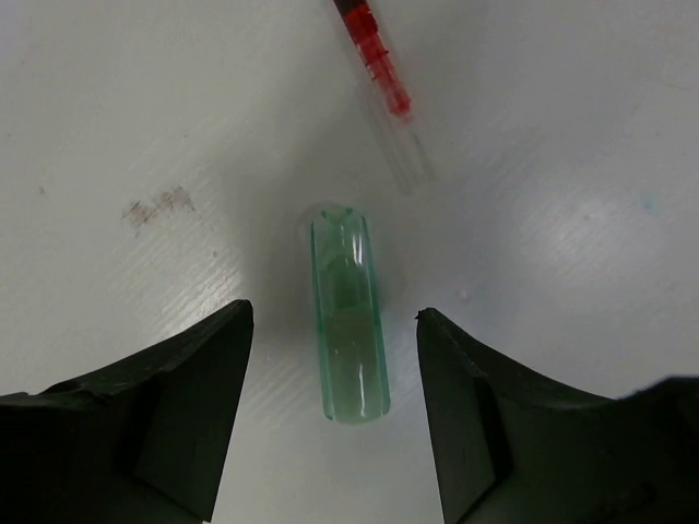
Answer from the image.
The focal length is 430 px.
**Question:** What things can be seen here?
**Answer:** A translucent piece shaped like a tube, part of a thin stick-like object, and two gripper fingers on a pale surface.

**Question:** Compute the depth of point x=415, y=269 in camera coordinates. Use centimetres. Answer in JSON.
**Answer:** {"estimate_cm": 16.6}

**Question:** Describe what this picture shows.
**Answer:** A gripper's two fingers are on either side of a small see-through tube-like object lying on a smudged surface, with part of a thin object near the top.

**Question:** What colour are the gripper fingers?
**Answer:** Black

